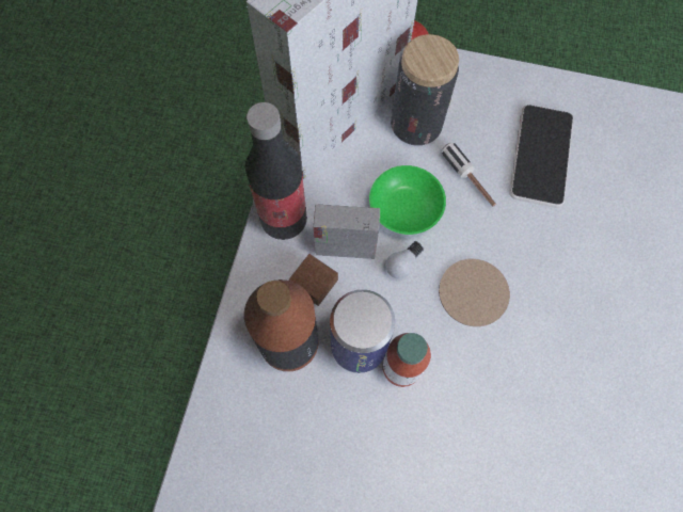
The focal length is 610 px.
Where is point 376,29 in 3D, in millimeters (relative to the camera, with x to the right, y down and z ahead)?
(38, -251, 678)

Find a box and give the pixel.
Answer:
(328,65)

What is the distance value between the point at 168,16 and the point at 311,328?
166.8cm

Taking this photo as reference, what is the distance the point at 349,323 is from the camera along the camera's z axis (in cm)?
61.2

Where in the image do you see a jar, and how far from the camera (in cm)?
(424, 89), 70.7 cm

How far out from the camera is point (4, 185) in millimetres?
1736

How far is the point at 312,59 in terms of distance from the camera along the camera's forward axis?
24.07 inches

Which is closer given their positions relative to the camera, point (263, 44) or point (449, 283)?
point (263, 44)

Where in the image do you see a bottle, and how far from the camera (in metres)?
(274,175), 0.630 metres

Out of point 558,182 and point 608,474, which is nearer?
point 608,474

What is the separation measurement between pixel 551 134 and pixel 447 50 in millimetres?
211

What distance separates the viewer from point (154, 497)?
144.8 centimetres

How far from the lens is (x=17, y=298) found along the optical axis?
1619 millimetres

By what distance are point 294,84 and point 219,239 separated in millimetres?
1109

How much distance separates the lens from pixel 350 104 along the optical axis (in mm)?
760

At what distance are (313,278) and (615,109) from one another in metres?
0.49

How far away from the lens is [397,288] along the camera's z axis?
2.471 feet

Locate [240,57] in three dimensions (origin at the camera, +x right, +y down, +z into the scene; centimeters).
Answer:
(-31.2, -61.5, 189.6)

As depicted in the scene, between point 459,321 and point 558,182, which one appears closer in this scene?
point 459,321

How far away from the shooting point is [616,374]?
0.72 m
